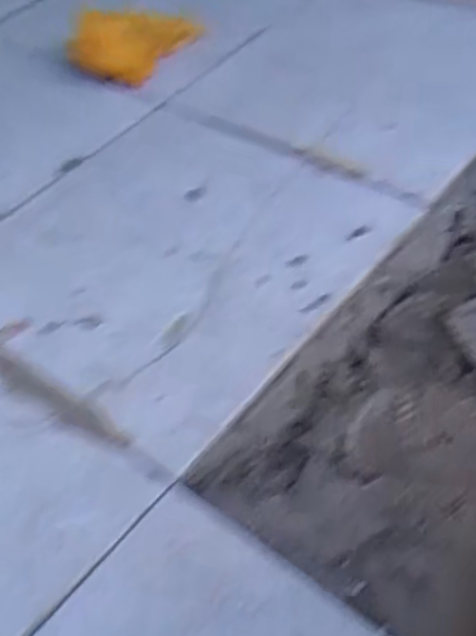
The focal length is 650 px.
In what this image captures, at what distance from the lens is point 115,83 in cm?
95.2

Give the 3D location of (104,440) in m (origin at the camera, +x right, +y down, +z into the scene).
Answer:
(-0.113, 0.107, 0.564)

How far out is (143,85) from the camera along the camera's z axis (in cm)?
93.2

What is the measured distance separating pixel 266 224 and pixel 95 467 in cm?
31.0

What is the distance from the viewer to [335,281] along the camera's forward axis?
2.108ft

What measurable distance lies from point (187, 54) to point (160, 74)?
47 mm

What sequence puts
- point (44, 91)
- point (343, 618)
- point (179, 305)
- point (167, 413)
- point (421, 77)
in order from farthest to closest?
point (44, 91) > point (421, 77) > point (179, 305) > point (167, 413) > point (343, 618)

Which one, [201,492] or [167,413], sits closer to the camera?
[201,492]

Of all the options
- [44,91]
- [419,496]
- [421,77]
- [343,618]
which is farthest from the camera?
[44,91]

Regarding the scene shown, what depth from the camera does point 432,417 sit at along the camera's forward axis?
54.8cm

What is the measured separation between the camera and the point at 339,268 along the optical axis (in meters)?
0.660

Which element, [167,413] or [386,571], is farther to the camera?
[167,413]

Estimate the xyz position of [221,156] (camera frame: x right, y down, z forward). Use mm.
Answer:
(-15, -180, 782)

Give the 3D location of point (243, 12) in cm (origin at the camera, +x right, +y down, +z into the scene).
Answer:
(1.6, -48.4, 113.3)

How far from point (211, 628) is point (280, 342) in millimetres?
265

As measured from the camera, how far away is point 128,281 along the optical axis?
0.687 meters

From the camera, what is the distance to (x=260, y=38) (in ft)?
3.010

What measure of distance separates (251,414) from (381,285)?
195 millimetres

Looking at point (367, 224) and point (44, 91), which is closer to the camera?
point (367, 224)

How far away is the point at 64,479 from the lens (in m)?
0.544

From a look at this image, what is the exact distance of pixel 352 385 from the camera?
58.7 centimetres

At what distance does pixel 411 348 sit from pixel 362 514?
0.582 ft

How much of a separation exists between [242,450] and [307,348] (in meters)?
0.118
